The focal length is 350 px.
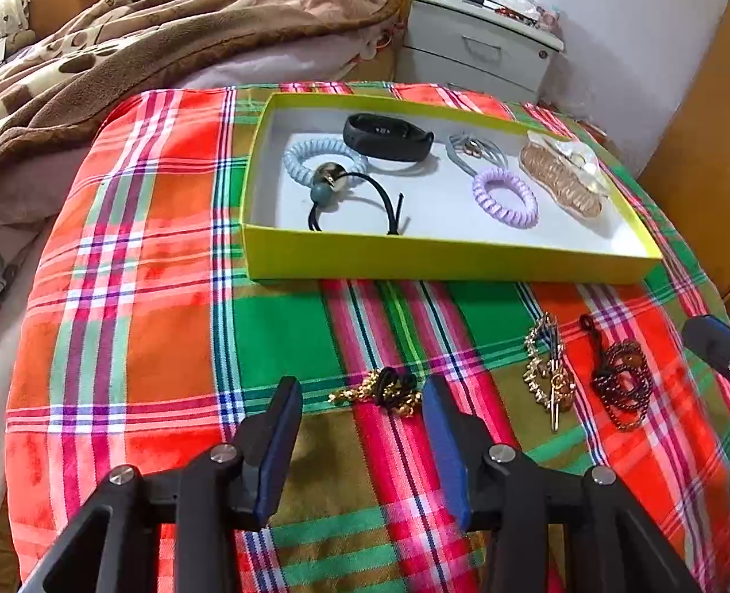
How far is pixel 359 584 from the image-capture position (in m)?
0.096

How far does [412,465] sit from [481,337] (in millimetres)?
72

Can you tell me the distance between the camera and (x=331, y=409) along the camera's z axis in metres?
0.134

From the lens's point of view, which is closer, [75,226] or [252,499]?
[252,499]

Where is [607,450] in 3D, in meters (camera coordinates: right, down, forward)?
(0.126, 0.080, 0.138)

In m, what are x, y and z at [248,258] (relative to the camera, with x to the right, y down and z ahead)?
(-0.052, -0.017, 0.151)

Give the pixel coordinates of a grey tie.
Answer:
[472,148]

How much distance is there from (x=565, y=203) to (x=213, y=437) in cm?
27.9

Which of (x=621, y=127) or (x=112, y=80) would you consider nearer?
(x=112, y=80)

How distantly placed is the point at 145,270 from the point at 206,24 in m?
0.465

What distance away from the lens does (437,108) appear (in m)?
0.245

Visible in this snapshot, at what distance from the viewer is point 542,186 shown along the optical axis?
0.839 feet

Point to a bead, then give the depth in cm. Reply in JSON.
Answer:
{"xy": [348, 203], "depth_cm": 20.1}

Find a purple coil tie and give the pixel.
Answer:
[505,197]

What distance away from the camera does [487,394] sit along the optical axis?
0.148m

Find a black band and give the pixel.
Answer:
(387, 136)

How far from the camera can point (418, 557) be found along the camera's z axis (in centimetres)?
10.5

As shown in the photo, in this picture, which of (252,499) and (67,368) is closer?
(252,499)

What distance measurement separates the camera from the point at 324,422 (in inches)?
5.16

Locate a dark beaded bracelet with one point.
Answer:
(622, 376)

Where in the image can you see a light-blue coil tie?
(308, 155)

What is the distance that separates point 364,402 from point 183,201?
0.153 meters

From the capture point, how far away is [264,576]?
3.63 inches
